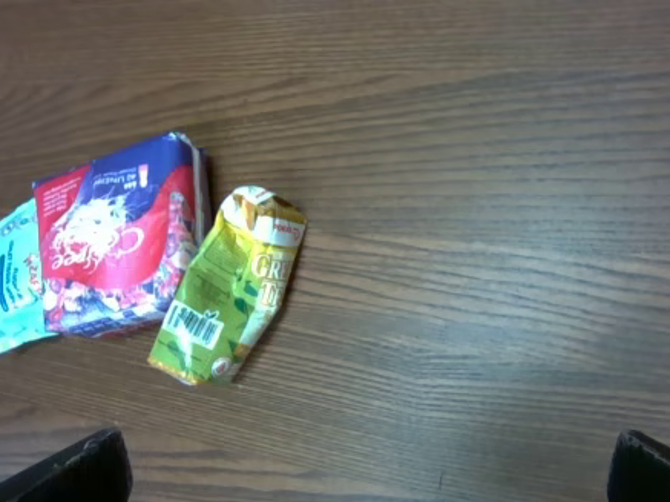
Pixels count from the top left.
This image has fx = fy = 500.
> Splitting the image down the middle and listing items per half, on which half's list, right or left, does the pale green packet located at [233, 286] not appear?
right
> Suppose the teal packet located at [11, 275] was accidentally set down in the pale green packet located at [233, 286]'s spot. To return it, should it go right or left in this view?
left
